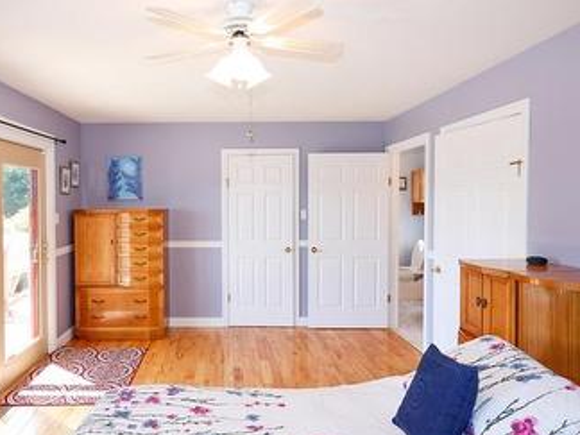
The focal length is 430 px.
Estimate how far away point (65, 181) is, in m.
4.47
